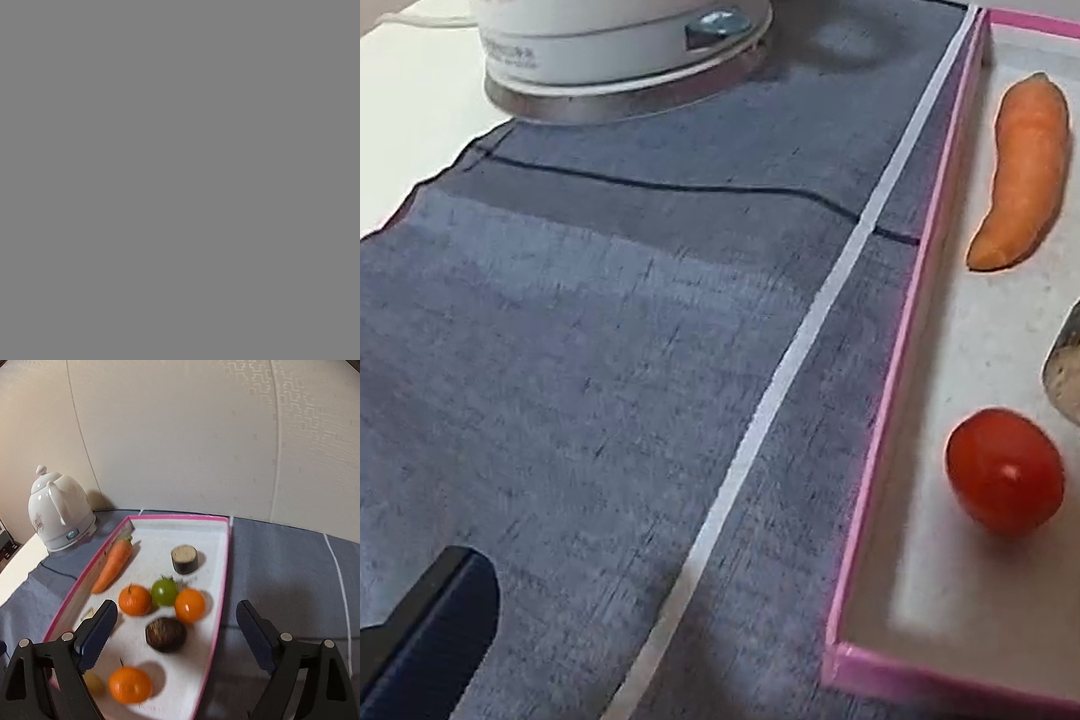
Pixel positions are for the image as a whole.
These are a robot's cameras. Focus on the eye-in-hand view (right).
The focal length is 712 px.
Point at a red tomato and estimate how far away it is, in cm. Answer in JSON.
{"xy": [1004, 472], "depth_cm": 15.1}
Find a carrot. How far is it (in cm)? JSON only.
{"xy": [1024, 187], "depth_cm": 22.8}
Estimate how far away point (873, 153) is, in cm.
26.7
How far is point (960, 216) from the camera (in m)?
0.24
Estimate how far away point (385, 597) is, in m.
0.15
